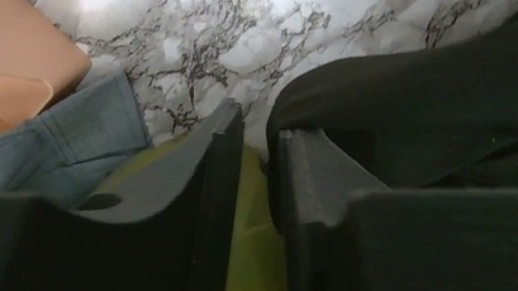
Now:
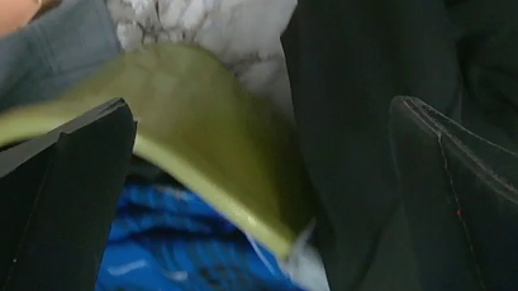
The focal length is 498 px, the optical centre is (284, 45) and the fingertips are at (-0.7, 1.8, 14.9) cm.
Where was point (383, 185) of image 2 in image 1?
out of view
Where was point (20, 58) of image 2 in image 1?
[28, 152]
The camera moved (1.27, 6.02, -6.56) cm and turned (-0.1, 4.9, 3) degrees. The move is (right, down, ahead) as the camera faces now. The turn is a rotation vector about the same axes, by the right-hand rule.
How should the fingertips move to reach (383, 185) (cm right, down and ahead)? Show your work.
In image 1: out of view, so can't triangulate
Depth by eye ≈ 22.3 cm
Right of the camera = (x - centre x) * depth / focal length = (383 - 284) * 22.3 / 498 = 4.4 cm
Down from the camera = (y - centre y) * depth / focal length = (185 - 45) * 22.3 / 498 = 6.3 cm
From the fingertips = (right, down, depth) - fingertips = (4.4, 6.3, 22.3) - (-0.7, 1.8, 14.9) = (5.1, 4.5, 7.4) cm
Would closing now pinch that exact spot? no
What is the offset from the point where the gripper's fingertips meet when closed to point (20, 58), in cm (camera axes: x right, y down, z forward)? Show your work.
In image 1: (28, 152)
Lens distortion: small
Without the rotation = (28, 152) rotated by (0.1, -4.9, -3) degrees = (-22, 171)
Parallax in y = 171 - 58 = 113 px
Pixels from centre = 171 - 45 = 126 px
Depth = (focal length * move down - pixels from centre * move ahead) / parallax = (498 * 6.02 - 126 * (-6.56)) / 113 = (2997.96 - (-826.56)) / 113 = 3824.52 / 113 = 33.8 cm
Right of the camera = (x - centre x) * depth / focal length = (20 - 284) * 33.8 / 498 = -17.9 cm
Down from the camera = (y - centre y) * depth / focal length = (58 - 45) * 33.8 / 498 = 0.9 cm
From the fingertips = (right, down, depth) - fingertips = (-17.9, 0.9, 33.8) - (-0.7, 1.8, 14.9) = (-17.2, -0.9, 18.9) cm
Would closing now pinch that exact spot? no
